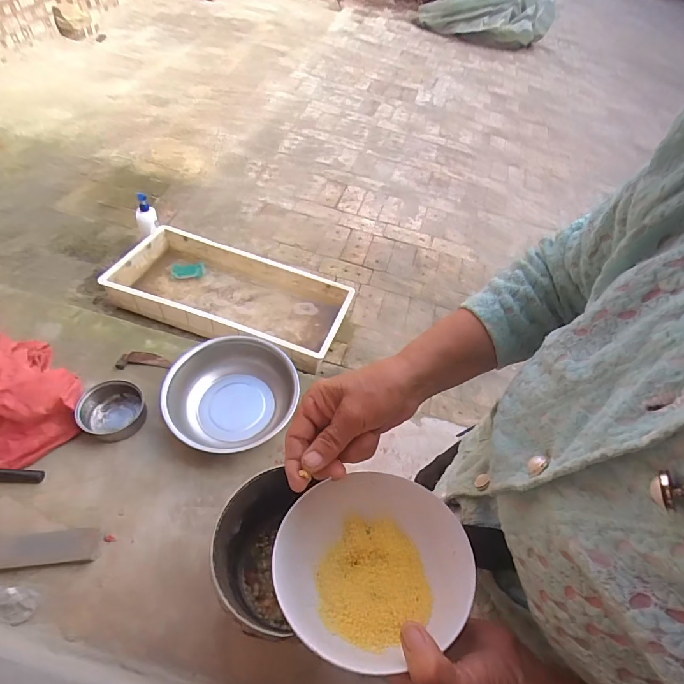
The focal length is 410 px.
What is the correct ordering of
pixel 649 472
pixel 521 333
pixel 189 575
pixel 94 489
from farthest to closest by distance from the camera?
1. pixel 94 489
2. pixel 189 575
3. pixel 521 333
4. pixel 649 472

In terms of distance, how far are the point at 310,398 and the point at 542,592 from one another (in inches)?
7.98

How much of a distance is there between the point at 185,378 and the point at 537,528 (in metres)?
1.195

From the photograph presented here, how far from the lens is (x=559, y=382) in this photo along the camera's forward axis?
0.787ft

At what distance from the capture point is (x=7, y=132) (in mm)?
2220

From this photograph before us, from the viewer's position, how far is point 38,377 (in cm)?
121.2

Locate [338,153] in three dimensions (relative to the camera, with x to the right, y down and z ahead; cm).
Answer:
(-1.3, -120.0, 267.1)

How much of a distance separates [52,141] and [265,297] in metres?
1.615

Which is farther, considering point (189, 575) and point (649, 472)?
point (189, 575)

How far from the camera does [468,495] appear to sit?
37.3 cm

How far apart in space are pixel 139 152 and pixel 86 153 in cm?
25.9

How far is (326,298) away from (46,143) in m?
1.809

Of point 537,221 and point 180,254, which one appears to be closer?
point 180,254

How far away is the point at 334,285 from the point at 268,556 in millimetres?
1021

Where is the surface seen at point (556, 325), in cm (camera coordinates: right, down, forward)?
(20.0, -1.6, 37.1)

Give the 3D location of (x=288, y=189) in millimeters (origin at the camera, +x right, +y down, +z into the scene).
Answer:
(-295, -858, 2372)

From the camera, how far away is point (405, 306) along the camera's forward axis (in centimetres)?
178.8

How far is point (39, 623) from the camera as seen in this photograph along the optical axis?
3.066 feet

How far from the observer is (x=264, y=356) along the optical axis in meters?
1.363

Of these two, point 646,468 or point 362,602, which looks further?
point 362,602

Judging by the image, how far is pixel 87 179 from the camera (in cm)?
216.7

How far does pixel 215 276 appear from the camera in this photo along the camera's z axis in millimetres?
1755

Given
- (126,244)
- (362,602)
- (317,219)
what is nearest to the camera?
(362,602)
